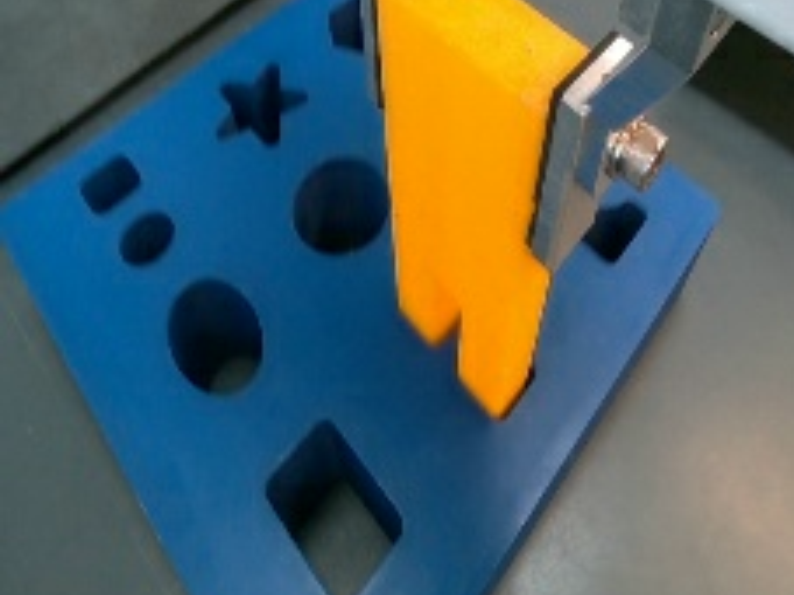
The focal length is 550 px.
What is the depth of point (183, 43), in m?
0.366
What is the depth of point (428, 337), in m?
0.204
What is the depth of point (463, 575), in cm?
17.1
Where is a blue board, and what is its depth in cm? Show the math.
Location: (211, 274)
Edge pixels: (50, 178), (549, 488)
Size in the image = √((549 - 50)² + (488 - 178)²) = 587 px
Real size ≈ 23.3 cm
Distance from the camera = focal length × real size / size in the image = 550 × 23.3 / 587 = 21.8 cm
